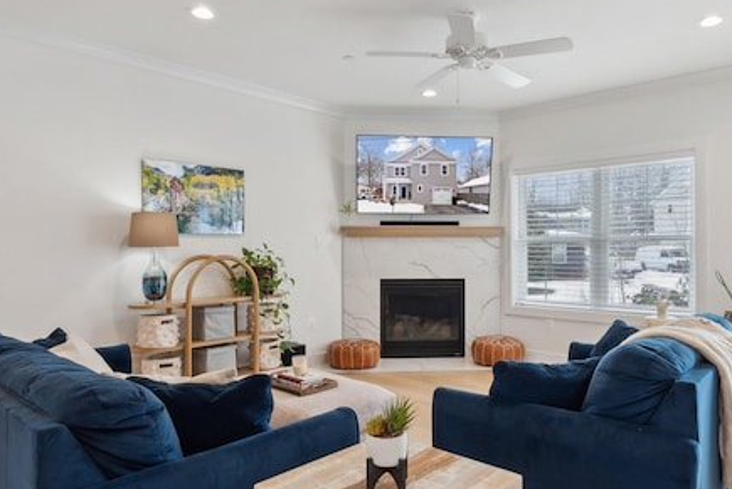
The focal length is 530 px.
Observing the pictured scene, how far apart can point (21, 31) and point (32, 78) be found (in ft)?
0.94

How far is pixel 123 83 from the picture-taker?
410 cm

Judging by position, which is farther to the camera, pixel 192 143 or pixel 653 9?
pixel 192 143

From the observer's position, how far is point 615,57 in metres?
3.94

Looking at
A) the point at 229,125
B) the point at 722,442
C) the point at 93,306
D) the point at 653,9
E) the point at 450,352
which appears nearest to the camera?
the point at 722,442

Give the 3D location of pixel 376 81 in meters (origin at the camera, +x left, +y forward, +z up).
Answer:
(-0.10, 4.64, 1.42)

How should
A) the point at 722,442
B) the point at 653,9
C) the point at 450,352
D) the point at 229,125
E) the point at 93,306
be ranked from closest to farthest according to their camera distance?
the point at 722,442 < the point at 653,9 < the point at 93,306 < the point at 229,125 < the point at 450,352

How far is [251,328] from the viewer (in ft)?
14.9

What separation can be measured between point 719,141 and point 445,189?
2.46 metres

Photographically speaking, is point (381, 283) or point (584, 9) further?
point (381, 283)

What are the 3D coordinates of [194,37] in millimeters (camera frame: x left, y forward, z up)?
(1166, 3777, 1420)

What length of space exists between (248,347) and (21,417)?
326 centimetres

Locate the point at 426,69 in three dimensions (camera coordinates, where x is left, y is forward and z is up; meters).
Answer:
(-0.50, 4.31, 1.42)

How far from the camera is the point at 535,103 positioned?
17.1ft

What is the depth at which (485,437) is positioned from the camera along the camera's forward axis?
202 cm

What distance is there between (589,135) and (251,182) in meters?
3.19

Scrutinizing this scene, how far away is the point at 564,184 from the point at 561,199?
0.15 meters

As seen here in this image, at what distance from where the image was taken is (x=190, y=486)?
144 cm

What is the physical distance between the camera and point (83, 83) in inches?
154

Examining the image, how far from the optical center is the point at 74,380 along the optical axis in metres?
1.45

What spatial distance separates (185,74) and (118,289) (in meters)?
1.78

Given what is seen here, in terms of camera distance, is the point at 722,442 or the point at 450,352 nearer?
the point at 722,442

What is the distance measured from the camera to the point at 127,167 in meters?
4.10
